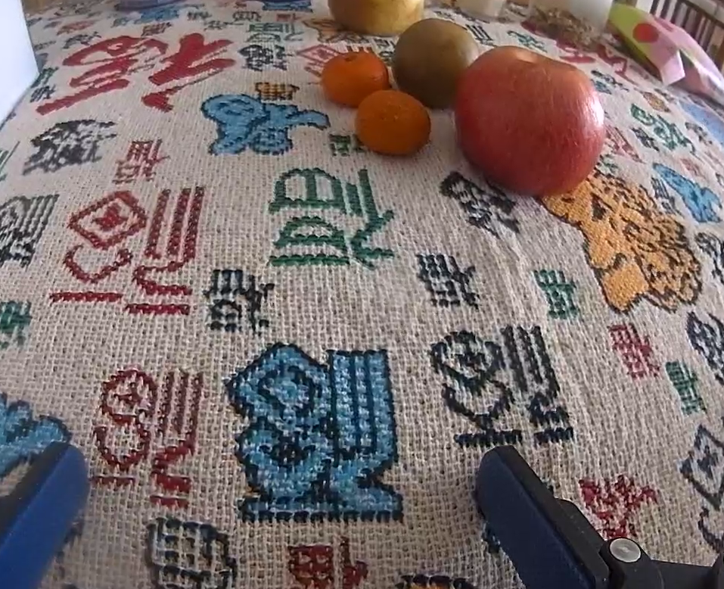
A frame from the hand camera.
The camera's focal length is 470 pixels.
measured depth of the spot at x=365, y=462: 112 millimetres
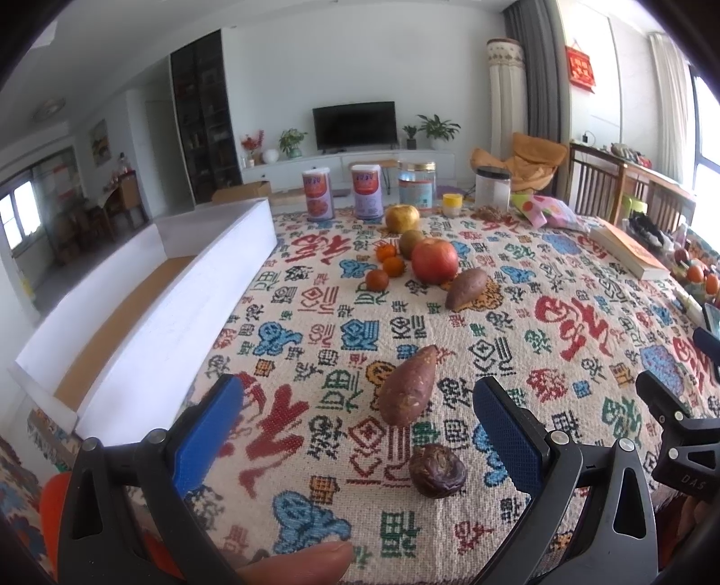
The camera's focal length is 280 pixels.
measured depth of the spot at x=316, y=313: 350 millimetres
